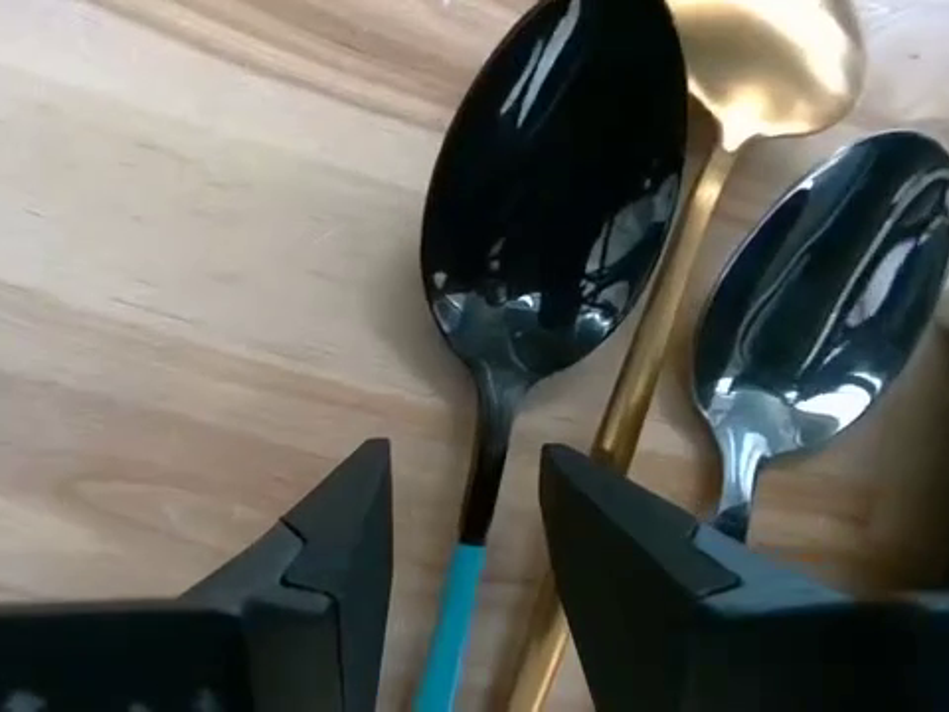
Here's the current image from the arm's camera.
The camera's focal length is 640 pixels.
In the wrist camera view, aligning the jaws with the blue handle near [457, 592] takes a move of 4 mm left and 25 mm down.
The lateral move that lines the hand up with the black spoon near [554, 190] is 10 mm right.
Projected onto the approach axis, the distance from the fingertips to the silver spoon near [831, 283] comes to 16 mm.
Relative to my fingers, the silver spoon near [831, 283] is on my right.
To aim the arm at the gold spoon near [774, 50], jog it 52 mm right and 67 mm up.
In the gripper's own frame, the silver spoon near [831, 283]'s up/down displacement from the approach line is 27 mm up.
For the fingertips to be even with the black spoon near [554, 190], the arm must advance 8 mm.
